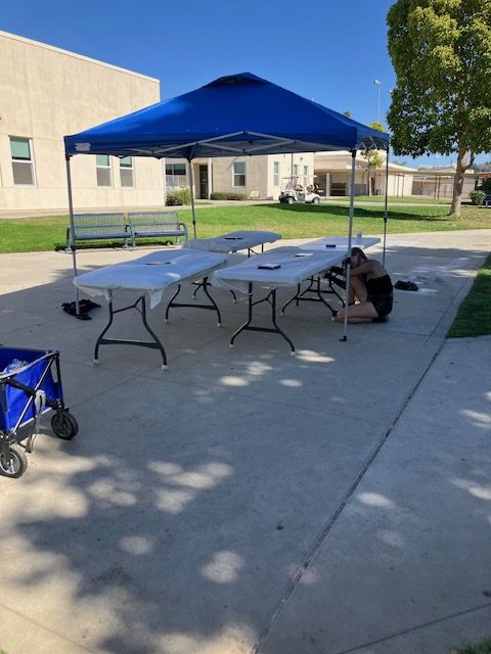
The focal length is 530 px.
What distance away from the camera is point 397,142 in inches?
963

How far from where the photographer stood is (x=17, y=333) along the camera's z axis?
238 inches

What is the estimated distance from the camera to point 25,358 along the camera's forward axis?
11.6 ft

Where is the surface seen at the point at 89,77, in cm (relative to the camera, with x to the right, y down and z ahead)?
(-641, -1028, 2189)

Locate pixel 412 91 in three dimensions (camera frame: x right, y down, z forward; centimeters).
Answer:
(739, -1042, 2353)

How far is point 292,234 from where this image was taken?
1777 centimetres

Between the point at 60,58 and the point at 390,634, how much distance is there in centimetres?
2314

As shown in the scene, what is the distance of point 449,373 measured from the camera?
481cm

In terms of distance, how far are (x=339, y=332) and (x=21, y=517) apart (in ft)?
13.7

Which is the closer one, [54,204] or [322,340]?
[322,340]

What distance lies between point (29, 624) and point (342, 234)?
17.3 meters

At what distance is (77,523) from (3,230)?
14.2m

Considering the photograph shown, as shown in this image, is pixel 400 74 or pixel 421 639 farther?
pixel 400 74

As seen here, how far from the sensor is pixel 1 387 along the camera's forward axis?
10.1 feet

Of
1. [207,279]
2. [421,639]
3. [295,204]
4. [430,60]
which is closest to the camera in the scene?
[421,639]

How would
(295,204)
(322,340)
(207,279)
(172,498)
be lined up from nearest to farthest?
(172,498)
(322,340)
(207,279)
(295,204)

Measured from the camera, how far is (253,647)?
6.68 feet

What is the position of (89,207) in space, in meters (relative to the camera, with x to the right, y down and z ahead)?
(-6.60, -5.04, 22.55)

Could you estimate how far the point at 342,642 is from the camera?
2051 millimetres

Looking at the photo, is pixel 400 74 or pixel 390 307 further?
pixel 400 74

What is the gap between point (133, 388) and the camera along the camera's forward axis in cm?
452

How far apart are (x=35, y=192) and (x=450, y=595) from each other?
70.9 feet

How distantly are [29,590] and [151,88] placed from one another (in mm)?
25532
